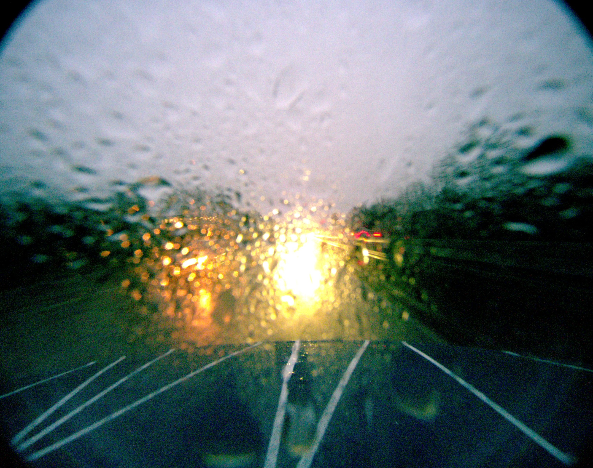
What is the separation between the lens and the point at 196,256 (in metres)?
8.17

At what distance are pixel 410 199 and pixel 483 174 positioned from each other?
17.6 meters

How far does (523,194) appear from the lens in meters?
20.2

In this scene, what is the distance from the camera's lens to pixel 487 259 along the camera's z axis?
12.3ft

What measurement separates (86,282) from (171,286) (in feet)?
13.4

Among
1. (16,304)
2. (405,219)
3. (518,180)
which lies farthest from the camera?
(405,219)

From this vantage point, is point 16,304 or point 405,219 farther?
point 405,219

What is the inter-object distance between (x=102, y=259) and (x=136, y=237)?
9.96ft

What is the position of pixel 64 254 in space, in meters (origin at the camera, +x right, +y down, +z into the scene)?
(-14.40, 1.12, 12.83)

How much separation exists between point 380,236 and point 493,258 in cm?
1788

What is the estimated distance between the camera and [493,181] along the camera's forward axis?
74.6 feet

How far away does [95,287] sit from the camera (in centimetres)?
743

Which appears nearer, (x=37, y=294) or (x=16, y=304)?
(x=16, y=304)

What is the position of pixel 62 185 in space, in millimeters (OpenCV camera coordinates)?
(-17827, -3854, 15766)

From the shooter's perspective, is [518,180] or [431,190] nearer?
[518,180]

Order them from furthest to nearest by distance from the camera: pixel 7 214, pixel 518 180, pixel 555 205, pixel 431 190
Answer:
pixel 431 190
pixel 518 180
pixel 555 205
pixel 7 214

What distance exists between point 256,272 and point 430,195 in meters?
40.4

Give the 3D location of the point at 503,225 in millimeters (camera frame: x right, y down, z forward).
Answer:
(20663, -1127, 20942)

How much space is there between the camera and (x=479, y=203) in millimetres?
24426

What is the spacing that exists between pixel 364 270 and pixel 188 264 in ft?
22.4

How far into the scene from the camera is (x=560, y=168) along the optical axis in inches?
756

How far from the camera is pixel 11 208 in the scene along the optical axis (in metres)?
12.0

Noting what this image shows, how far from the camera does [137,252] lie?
20021 millimetres
